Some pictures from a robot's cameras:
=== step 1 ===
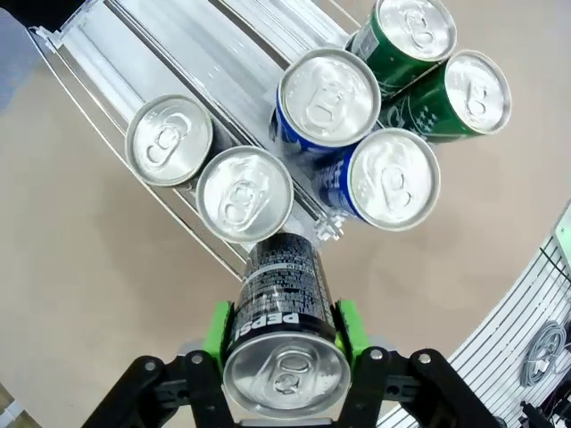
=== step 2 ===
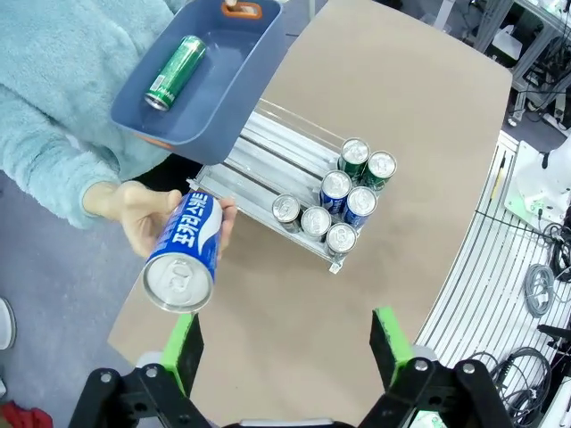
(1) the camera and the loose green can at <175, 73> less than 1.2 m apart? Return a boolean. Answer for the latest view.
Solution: true
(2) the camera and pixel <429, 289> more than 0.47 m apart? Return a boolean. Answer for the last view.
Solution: true
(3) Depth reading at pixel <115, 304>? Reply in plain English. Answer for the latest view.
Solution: The camera is 1.547 m from pixel <115, 304>.
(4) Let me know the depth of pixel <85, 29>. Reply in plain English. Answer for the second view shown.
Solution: Close to 0.395 m.
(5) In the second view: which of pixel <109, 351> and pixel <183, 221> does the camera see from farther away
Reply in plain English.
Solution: Probably pixel <109, 351>.
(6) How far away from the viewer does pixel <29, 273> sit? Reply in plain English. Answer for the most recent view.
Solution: Close to 1.617 m.
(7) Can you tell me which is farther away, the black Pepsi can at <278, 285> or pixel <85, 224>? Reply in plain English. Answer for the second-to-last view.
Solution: Pixel <85, 224>, it's more distant.
